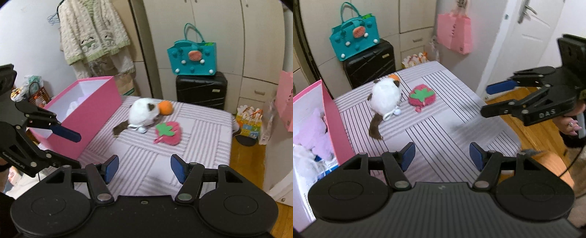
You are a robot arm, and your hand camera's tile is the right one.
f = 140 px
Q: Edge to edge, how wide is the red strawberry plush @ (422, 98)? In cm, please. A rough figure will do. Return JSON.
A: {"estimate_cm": 6}
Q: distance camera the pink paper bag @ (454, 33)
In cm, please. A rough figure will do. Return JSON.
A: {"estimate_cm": 86}
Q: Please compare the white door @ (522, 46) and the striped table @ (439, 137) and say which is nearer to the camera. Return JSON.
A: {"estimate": "striped table"}
